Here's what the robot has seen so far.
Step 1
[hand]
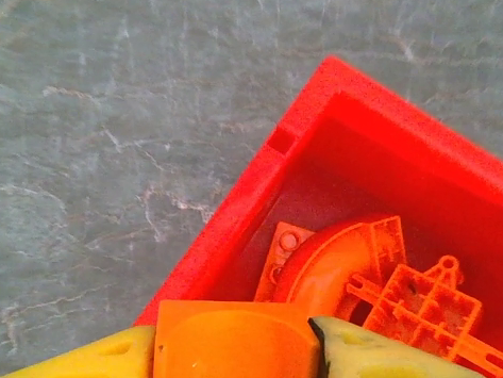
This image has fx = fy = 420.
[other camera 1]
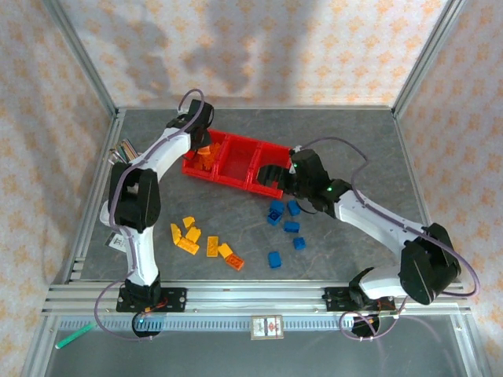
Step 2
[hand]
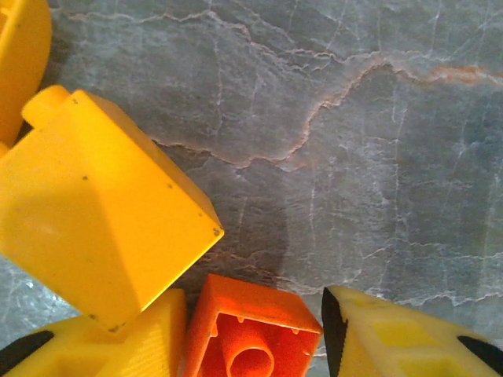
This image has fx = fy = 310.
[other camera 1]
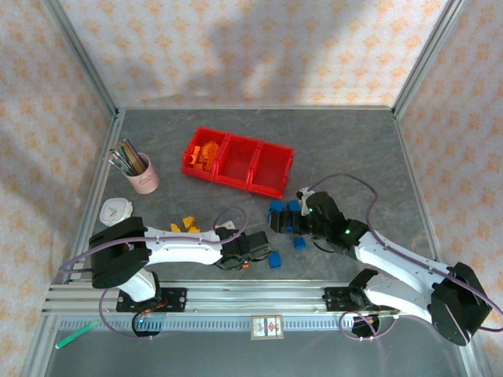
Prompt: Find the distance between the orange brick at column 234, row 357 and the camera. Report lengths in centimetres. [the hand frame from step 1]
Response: 7.8 cm

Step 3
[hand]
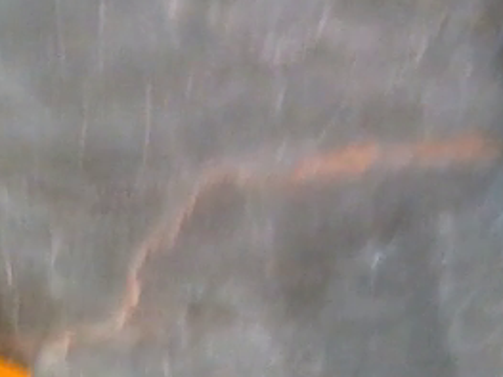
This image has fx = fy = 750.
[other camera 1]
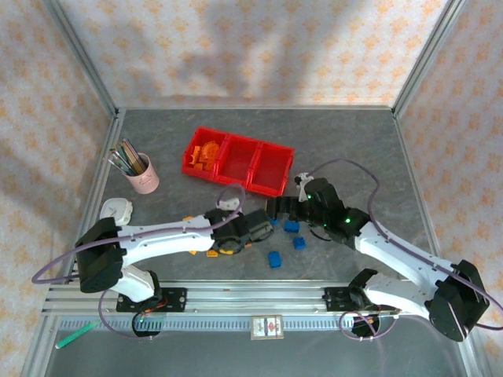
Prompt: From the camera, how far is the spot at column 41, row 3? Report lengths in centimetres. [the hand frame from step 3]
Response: 17.4 cm

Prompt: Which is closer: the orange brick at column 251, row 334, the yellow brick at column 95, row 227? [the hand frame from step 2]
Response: the yellow brick

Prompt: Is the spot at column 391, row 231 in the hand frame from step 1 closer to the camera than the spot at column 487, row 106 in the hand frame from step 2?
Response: no

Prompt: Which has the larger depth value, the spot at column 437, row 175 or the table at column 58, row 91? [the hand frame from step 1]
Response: the table at column 58, row 91

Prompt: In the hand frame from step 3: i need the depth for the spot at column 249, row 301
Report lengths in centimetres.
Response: 18.4 cm

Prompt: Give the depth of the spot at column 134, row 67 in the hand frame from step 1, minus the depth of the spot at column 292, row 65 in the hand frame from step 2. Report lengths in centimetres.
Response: 13.1 cm

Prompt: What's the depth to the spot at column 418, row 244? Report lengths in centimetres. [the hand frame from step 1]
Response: 20.2 cm

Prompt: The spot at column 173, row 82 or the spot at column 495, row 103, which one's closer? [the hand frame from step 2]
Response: the spot at column 173, row 82

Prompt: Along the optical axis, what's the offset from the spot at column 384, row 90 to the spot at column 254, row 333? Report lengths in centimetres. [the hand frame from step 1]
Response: -5.8 cm

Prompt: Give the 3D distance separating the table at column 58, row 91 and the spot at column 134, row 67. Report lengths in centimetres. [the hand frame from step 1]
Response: 4.3 cm

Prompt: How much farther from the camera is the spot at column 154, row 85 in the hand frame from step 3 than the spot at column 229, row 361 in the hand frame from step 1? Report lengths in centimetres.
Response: 10.1 cm

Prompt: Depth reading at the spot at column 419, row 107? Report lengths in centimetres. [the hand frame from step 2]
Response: 10.4 cm

